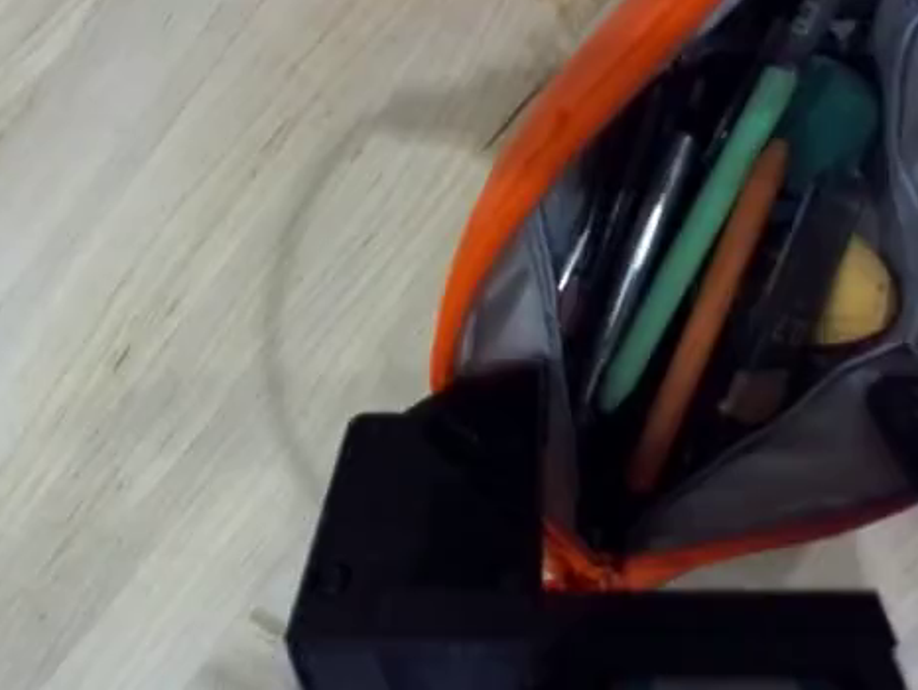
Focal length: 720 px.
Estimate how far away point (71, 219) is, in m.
0.270
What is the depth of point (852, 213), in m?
0.222
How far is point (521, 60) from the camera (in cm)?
25.4
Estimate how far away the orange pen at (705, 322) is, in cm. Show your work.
Physical size ≈ 11.6 cm
Edge pixels: (638, 492), (778, 140)
Apparent size = √((778 − 638)² + (492 − 140)²) = 379 px
Distance = focal length × physical size / apparent size = 720 × 11.6 / 379 = 22.0 cm
